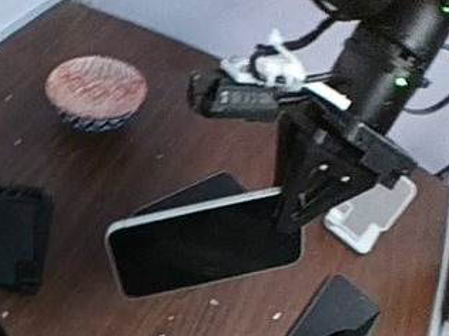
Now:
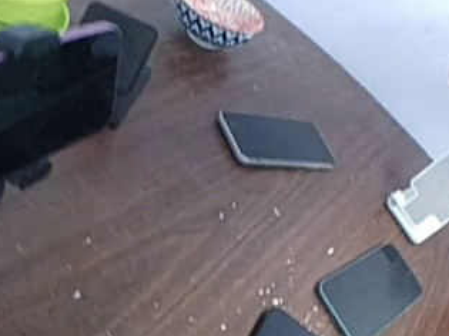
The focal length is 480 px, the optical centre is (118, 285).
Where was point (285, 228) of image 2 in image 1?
[226, 315]
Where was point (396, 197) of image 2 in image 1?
[332, 216]
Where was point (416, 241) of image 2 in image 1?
[364, 251]
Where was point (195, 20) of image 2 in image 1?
[75, 120]
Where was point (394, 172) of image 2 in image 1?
hidden
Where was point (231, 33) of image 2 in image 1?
[115, 118]
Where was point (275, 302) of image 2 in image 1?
out of view
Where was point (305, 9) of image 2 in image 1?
[188, 15]
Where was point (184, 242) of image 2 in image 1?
out of view
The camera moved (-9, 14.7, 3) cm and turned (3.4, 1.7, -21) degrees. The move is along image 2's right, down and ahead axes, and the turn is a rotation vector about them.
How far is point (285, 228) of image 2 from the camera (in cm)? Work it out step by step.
In image 1: (226, 315)
Lens distortion: too large to triangulate
Depth ≈ 44.1 cm
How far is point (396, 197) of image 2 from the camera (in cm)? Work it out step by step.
In image 1: (332, 216)
Lens distortion: too large to triangulate
Depth ≈ 50.3 cm
